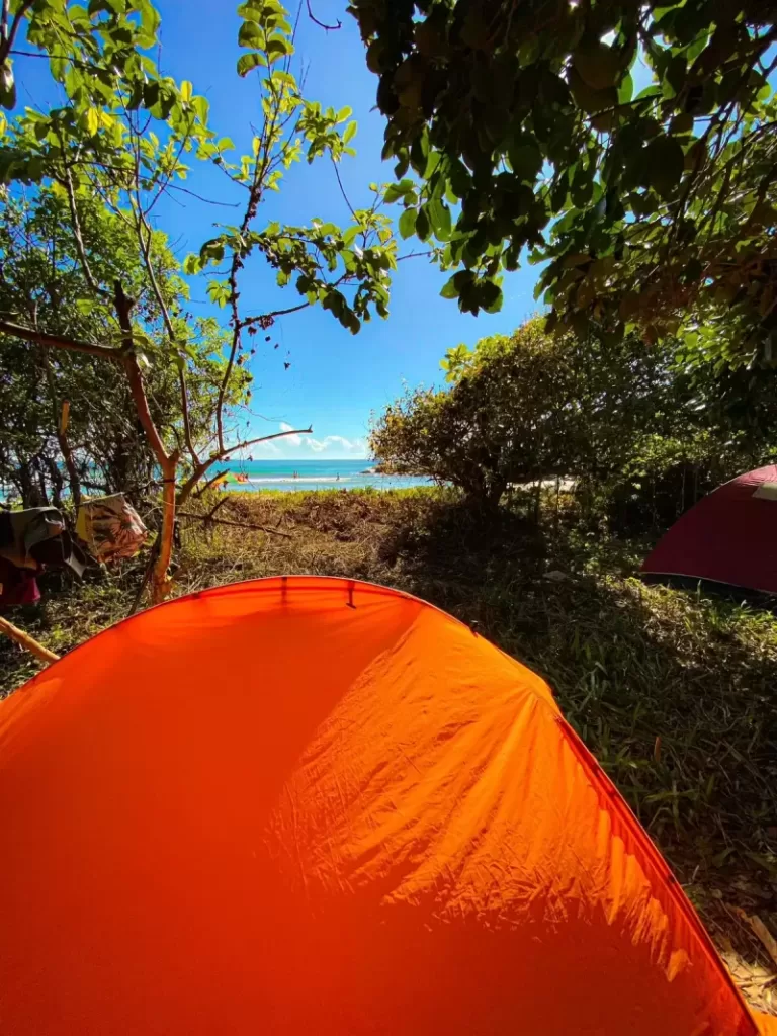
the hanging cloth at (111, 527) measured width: 0.40 metres.
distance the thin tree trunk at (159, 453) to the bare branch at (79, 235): 1.27 metres.
